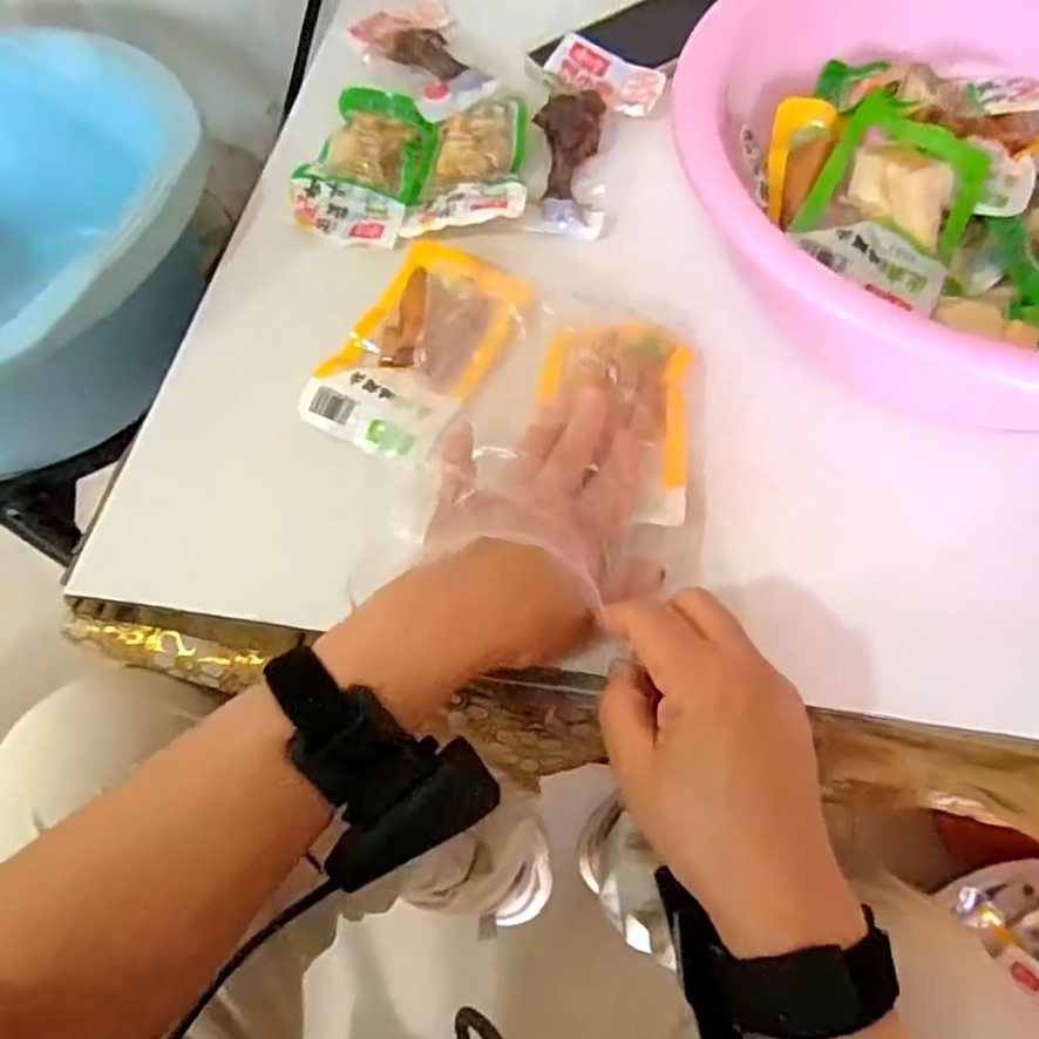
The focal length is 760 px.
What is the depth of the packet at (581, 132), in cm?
51.1
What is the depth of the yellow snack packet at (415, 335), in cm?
42.7
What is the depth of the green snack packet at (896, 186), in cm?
40.6
